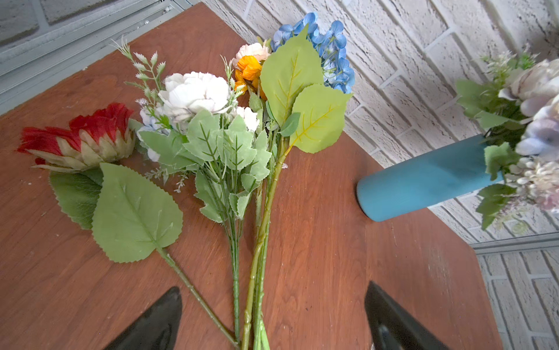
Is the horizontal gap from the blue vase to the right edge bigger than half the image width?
no
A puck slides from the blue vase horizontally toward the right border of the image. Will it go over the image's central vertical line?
no
